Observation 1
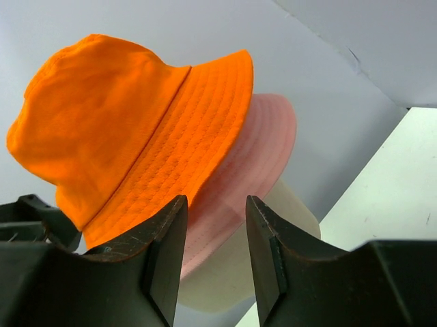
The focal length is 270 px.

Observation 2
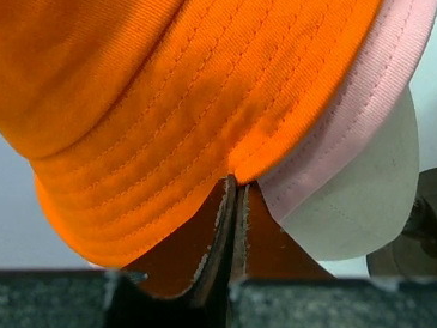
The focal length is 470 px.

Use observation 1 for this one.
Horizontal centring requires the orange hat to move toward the right.
